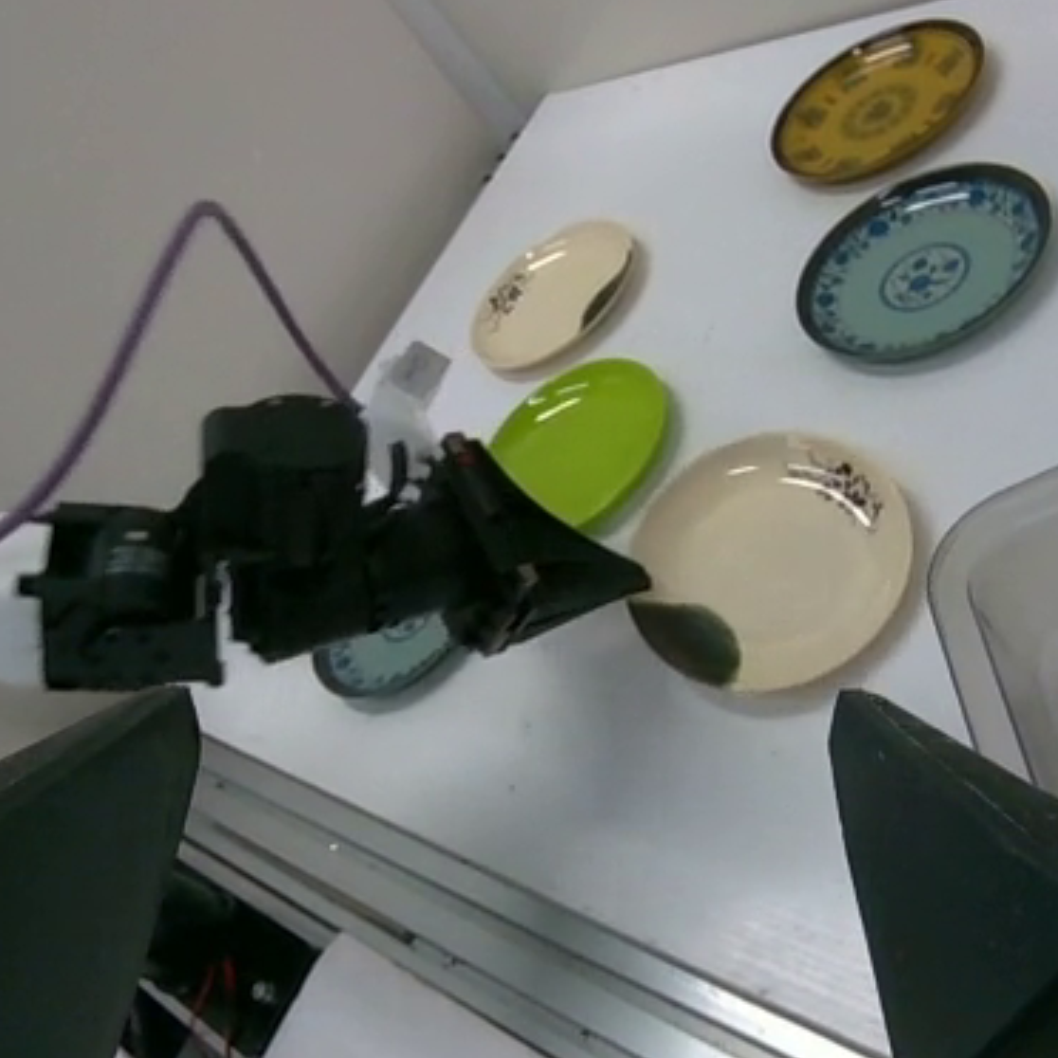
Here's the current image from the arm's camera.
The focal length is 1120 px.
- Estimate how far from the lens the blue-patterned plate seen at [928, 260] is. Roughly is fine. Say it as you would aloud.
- Sixty-seven centimetres.
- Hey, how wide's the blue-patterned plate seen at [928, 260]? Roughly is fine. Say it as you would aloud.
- Fifteen centimetres.
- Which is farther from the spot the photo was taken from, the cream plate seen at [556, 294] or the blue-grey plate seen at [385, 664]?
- The cream plate.
